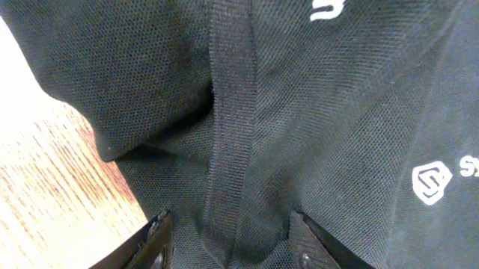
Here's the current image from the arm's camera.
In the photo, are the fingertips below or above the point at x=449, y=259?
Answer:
above
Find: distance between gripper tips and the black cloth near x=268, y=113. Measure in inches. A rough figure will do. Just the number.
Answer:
2
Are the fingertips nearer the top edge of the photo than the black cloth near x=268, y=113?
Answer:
no
